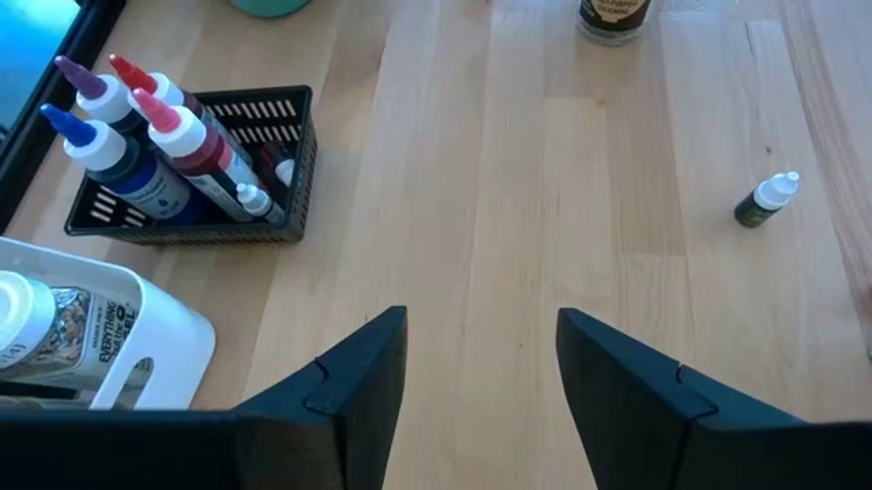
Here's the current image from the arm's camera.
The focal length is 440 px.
How far ahead, along the approach direction, is the jar at x=64, y=325 from the gripper fingers, in m? Answer in a sentence.
Answer: Moving straight along its axis, the tool tip reaches the level of the jar at x=64, y=325 after 0.087m.
need to line the fingers up with the white lid at x=25, y=294, which way, left or right? Answer in a sentence.
Answer: Horizontally, the white lid at x=25, y=294 is offset from the gripper to the left.
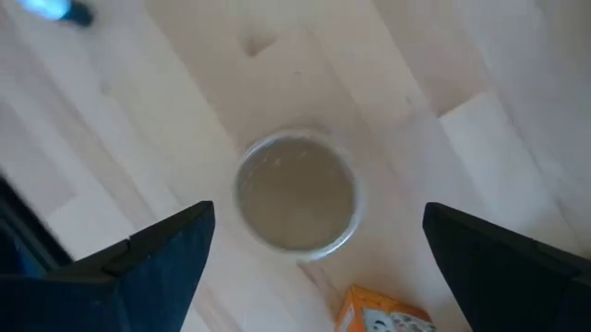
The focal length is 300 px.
How far ahead, along the approach direction, is the small bottle at x=70, y=14 from the gripper fingers, in m? Answer in a sentence.
Answer: Moving straight along its axis, the tool tip reaches the level of the small bottle at x=70, y=14 after 0.133m.
need to line the fingers up with the small bottle at x=70, y=14, which way, left or right? Answer in a sentence.
Answer: Horizontally, the small bottle at x=70, y=14 is offset from the gripper to the left.
